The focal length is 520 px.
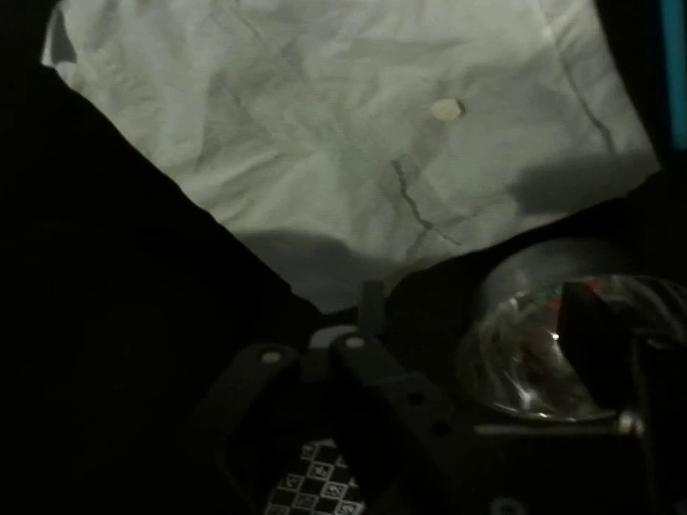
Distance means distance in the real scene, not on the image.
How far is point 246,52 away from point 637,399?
0.612 feet

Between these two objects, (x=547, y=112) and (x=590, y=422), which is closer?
(x=547, y=112)

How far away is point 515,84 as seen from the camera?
0.210 meters

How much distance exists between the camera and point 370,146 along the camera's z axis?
24.1 centimetres

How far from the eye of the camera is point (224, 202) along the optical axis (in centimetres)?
27.4

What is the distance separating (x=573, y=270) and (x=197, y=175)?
0.182 metres

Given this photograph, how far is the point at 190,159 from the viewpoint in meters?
0.256

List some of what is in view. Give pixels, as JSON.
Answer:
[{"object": "clear bowl", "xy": [520, 357]}]

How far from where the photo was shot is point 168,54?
220 millimetres

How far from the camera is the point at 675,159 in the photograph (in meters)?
0.238

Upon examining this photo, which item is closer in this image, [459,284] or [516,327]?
[516,327]

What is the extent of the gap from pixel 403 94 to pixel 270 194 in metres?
0.086

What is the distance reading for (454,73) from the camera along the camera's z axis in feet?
0.685

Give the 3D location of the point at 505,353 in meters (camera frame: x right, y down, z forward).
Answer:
(0.086, 0.051, 0.274)

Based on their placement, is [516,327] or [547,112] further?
[516,327]

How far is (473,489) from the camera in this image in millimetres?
71

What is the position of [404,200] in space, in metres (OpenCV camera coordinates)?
(0.030, -0.028, 0.258)
